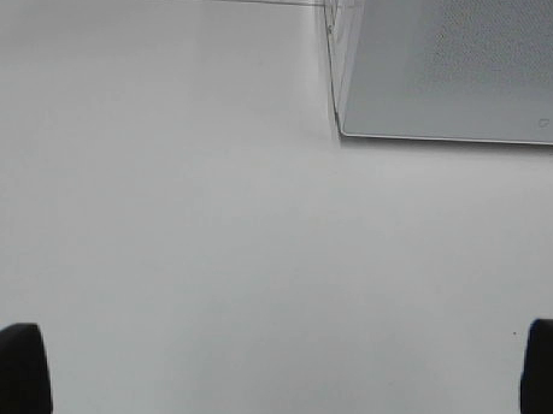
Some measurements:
Question: Depth to pixel x=292, y=16, please. A rough figure will do.
Answer: 0.64 m

Question: Find the real distance, not the image one, between pixel x=292, y=16 and pixel x=480, y=371. A rough figure will do.
Answer: 0.43 m

Question: Estimate the distance from the camera to pixel x=92, y=235. A rough figure will do.
Answer: 0.43 m

Question: Distance of pixel x=74, y=12 from the lens? A rough figure will do.
Answer: 0.64 m

Question: What's the camera depth reading for pixel x=386, y=99? A rough figure will do.
Answer: 0.47 m

Question: is pixel x=480, y=371 further away than 0.29 m from cam
Answer: yep

Question: how far apart pixel x=92, y=235 and pixel x=512, y=40
A rough figure will do.
Answer: 0.33 m

Question: Is pixel x=512, y=40 farther from the camera than pixel x=456, y=140?
Answer: nope

